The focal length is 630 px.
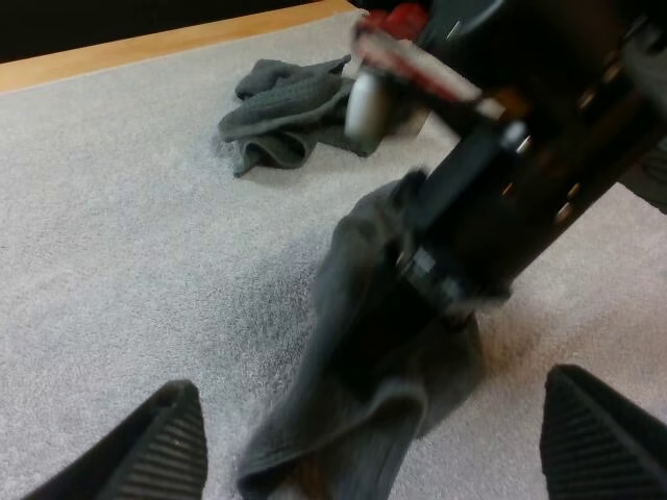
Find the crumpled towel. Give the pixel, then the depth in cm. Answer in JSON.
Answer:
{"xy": [287, 116], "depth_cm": 60.0}

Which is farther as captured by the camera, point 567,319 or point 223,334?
point 567,319

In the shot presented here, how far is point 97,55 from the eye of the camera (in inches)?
26.47

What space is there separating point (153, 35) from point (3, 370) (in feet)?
1.457

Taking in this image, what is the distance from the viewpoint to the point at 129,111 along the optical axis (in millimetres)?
619

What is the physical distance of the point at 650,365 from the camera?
20.12 inches

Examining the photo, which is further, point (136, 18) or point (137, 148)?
point (136, 18)

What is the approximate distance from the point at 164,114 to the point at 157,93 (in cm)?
3.6

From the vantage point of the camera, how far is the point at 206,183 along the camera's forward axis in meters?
0.568

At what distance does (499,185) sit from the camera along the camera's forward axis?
244 millimetres

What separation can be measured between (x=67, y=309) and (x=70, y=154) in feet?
0.573

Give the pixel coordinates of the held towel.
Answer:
(320, 394)

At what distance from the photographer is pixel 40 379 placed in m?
0.414

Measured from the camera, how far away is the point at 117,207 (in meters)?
0.529

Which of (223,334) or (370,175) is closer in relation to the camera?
(223,334)

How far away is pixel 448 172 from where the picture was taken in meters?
0.258

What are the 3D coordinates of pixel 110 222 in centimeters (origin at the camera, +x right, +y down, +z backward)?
(-19.1, -3.2, -51.6)

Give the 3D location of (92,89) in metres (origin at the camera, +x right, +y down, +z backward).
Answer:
(-0.252, -0.170, -0.632)

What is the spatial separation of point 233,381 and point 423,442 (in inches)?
5.31
